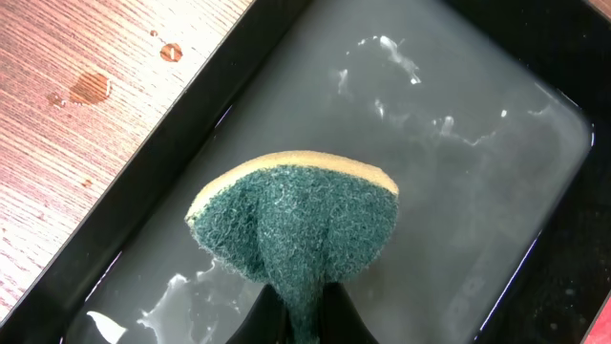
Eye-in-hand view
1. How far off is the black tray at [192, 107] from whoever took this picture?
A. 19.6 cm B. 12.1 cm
B
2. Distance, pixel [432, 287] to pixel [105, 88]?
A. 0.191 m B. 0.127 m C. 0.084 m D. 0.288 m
A
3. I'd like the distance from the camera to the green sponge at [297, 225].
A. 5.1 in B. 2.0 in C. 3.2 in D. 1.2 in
C
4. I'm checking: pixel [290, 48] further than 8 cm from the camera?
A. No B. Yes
B
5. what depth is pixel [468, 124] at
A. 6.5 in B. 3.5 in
A
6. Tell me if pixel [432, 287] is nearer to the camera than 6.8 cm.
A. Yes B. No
B
